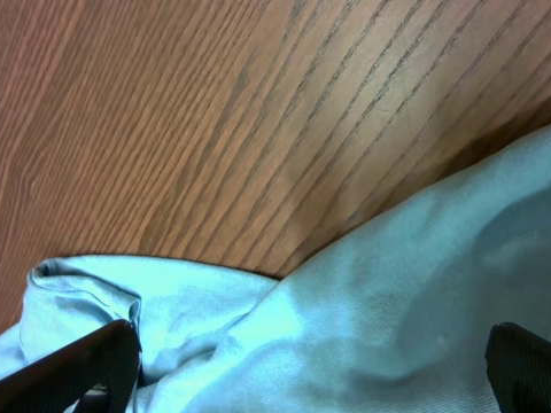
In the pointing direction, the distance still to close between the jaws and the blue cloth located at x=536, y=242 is five centimetres.
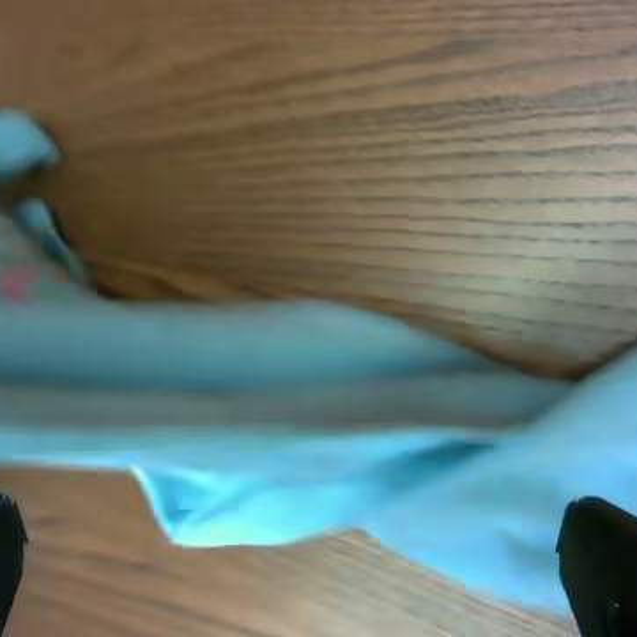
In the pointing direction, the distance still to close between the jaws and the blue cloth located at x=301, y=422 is twelve centimetres.
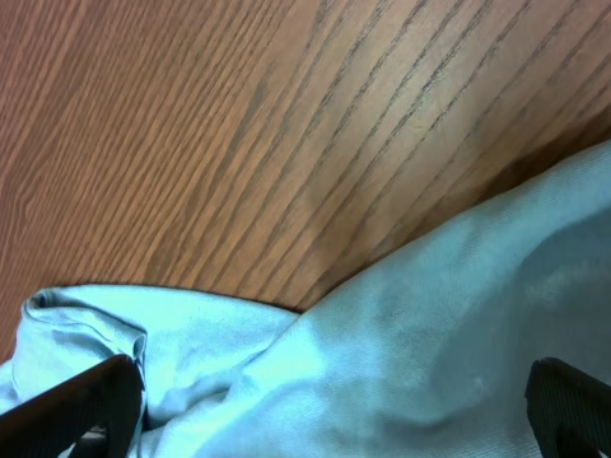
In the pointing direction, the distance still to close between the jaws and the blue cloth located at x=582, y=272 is five centimetres.
